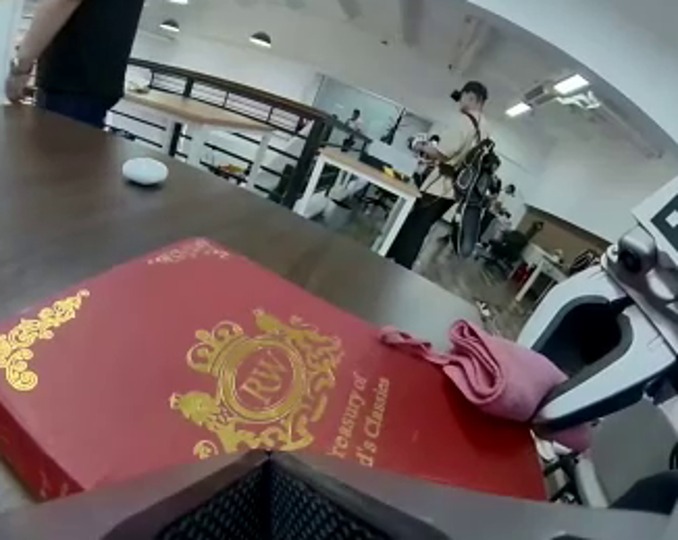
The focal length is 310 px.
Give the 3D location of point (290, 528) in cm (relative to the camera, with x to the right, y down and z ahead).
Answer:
(-1.2, 8.2, 8.0)

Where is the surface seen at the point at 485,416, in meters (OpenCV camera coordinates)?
(0.100, 0.093, 0.191)

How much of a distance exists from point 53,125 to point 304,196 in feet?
6.57

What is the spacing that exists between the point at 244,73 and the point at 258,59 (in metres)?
0.35

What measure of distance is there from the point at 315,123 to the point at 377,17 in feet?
12.98

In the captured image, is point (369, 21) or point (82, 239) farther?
point (369, 21)

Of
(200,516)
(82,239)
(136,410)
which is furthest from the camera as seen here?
(82,239)

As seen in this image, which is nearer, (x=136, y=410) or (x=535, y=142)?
(x=136, y=410)

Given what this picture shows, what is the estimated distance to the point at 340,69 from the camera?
4928 millimetres

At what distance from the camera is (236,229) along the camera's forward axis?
0.37m

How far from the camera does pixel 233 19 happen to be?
4376 millimetres

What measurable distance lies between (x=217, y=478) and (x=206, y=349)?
0.07 metres

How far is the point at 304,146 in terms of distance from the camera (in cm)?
232.9

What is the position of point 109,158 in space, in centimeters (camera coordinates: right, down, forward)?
(-36.0, -19.0, 40.7)

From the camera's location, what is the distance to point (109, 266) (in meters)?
0.20

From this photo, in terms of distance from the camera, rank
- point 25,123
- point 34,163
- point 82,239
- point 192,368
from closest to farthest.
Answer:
point 192,368, point 82,239, point 34,163, point 25,123

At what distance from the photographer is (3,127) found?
355 millimetres

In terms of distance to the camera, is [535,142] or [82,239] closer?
[82,239]

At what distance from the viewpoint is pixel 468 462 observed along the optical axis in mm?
150

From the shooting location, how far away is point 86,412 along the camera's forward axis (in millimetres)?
79

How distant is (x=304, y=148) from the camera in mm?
2330

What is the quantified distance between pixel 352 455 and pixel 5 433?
0.14 m

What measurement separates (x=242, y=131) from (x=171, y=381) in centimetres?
203.8
